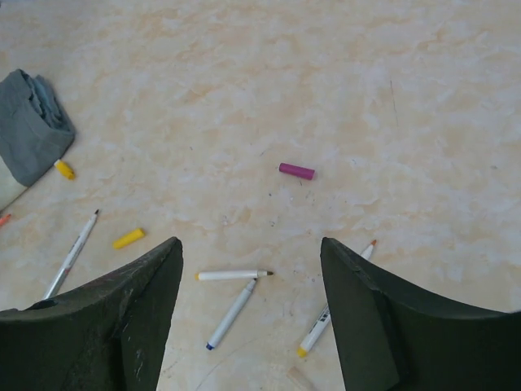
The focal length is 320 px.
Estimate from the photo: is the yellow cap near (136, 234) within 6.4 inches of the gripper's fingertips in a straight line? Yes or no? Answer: No
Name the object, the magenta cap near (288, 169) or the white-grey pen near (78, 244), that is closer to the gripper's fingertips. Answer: The magenta cap
